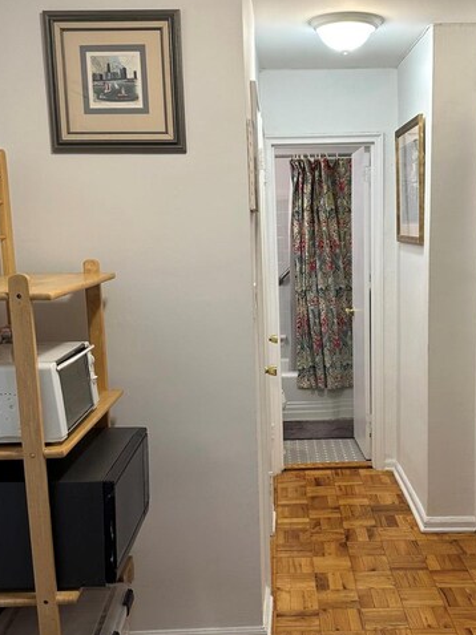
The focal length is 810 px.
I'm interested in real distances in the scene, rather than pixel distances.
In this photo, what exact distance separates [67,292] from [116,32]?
1.02 meters

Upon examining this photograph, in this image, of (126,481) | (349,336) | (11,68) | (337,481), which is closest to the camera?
(126,481)

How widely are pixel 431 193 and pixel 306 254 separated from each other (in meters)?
2.53

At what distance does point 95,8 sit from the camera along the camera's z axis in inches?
103

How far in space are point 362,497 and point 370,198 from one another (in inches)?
68.5

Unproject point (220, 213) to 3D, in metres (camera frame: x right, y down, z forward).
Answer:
(-0.06, -0.34, 2.66)

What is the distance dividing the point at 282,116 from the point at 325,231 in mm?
1620

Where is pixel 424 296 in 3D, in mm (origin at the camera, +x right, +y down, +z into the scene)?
(887, -98, 3794)

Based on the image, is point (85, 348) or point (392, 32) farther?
point (392, 32)

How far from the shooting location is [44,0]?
261 cm

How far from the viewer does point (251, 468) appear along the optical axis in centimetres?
275

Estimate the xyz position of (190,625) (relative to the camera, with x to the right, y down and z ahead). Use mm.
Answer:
(-168, 1094, 2829)

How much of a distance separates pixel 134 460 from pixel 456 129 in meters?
2.18

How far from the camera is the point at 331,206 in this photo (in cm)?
610

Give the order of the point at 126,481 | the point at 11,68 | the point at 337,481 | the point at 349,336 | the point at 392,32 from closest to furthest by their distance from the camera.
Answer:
the point at 126,481 → the point at 11,68 → the point at 392,32 → the point at 337,481 → the point at 349,336

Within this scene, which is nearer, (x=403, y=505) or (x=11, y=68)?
(x=11, y=68)

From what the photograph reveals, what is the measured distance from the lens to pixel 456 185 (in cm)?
362

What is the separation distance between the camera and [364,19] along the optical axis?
339 cm

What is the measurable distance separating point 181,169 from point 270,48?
1.64 metres

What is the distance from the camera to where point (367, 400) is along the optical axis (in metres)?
4.92

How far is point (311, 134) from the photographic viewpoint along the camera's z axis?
181 inches

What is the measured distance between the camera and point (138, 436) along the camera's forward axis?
2.42 meters

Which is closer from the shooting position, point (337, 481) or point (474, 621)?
point (474, 621)
